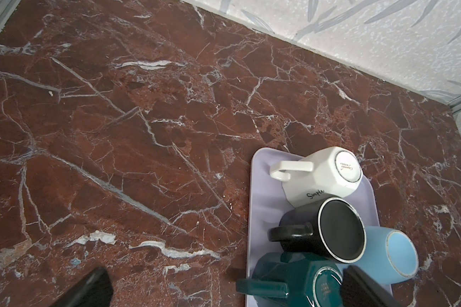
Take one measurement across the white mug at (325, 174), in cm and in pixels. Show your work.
Physical size ≈ 12.4 cm
Edge pixels: (283, 187), (359, 165)
Size in pixels = √((359 − 283)² + (187 − 165)²) = 79 px
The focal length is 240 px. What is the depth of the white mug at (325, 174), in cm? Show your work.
Depth = focal length × physical size ÷ size in pixels = 240 × 12.4 ÷ 79 = 37.7 cm
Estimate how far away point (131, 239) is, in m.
0.32
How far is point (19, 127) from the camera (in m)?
0.33
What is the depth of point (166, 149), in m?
0.39
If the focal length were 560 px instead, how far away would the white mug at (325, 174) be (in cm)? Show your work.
Depth = focal length × physical size ÷ size in pixels = 560 × 12.4 ÷ 79 = 87.9 cm
